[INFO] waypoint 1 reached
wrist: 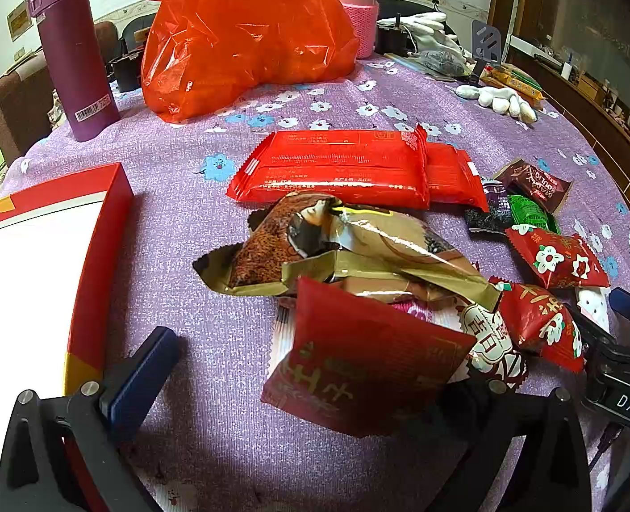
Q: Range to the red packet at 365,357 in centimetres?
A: 6.3 cm
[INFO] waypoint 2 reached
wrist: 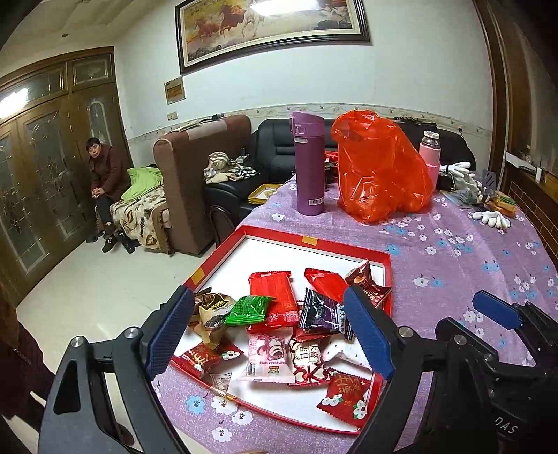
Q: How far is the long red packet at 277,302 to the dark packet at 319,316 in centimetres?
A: 5.6 cm
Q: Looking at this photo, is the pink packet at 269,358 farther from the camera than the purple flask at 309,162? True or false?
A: False
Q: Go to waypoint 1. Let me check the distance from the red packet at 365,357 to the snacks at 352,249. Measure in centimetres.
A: 4.1 cm
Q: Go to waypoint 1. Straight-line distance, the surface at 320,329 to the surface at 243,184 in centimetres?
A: 10.8 cm
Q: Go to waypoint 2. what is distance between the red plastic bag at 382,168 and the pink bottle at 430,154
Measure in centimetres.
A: 23.5 cm
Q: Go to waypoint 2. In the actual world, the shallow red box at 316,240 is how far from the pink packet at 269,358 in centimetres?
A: 20.6 cm
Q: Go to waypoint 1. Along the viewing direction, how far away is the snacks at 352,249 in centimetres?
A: 9.5 cm
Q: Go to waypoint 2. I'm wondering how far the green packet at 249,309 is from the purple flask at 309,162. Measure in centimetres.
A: 31.0 cm
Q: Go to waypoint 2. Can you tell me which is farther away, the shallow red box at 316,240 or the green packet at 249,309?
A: The shallow red box
